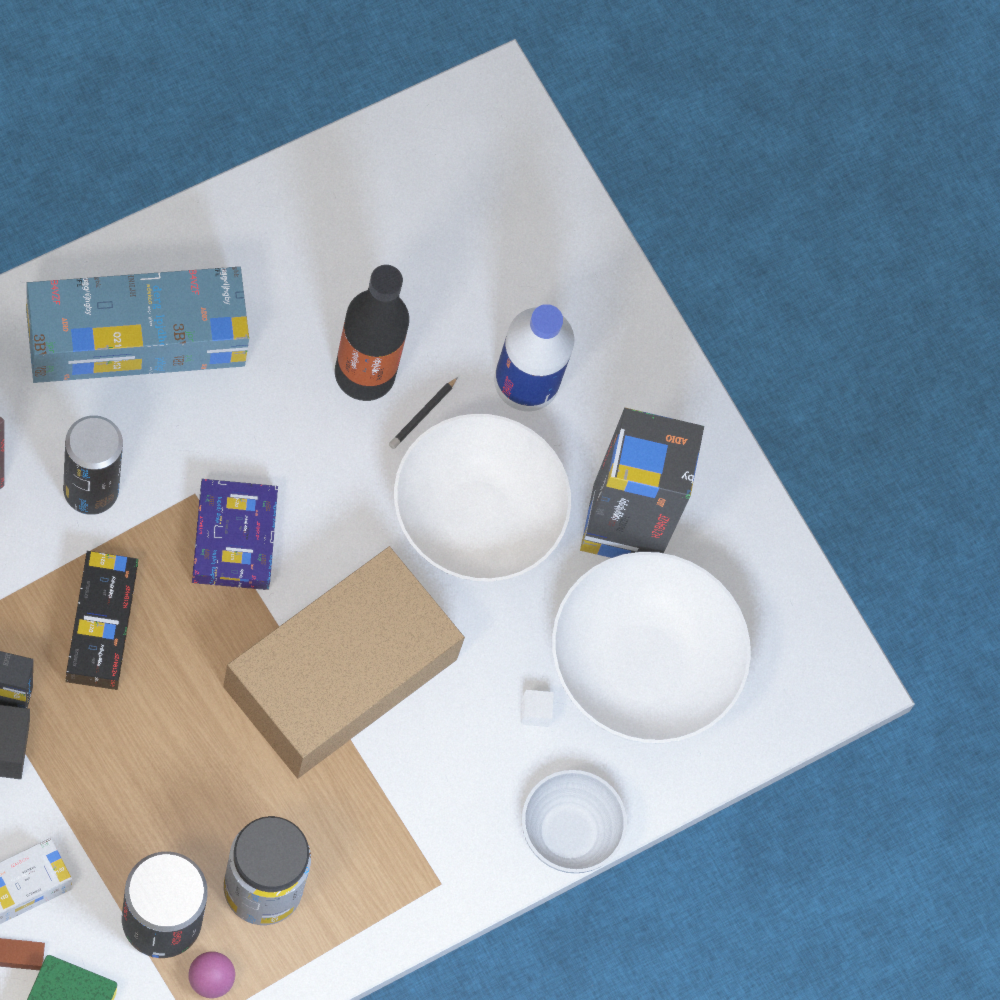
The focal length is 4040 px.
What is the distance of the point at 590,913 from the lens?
4.684 meters

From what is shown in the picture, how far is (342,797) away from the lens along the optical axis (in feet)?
12.392

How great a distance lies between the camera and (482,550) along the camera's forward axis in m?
3.873

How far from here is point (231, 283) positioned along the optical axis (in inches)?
152.01

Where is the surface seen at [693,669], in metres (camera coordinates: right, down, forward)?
(0.185, 0.162, 3.856)

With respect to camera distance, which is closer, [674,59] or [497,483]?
[497,483]

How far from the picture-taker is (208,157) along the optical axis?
4.953 metres

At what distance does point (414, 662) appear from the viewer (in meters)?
3.755

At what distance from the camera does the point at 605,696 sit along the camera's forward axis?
3.836 meters

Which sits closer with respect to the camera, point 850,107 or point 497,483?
point 497,483

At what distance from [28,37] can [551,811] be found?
159.7 centimetres

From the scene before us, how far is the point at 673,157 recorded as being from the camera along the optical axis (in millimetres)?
5027

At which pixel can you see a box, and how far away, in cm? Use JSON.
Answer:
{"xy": [642, 485], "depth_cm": 370.0}

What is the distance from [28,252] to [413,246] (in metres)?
1.028

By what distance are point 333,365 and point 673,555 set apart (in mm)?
384

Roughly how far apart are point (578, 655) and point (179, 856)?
1.488ft

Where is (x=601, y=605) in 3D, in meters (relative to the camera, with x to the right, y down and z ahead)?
(0.097, 0.101, 3.856)
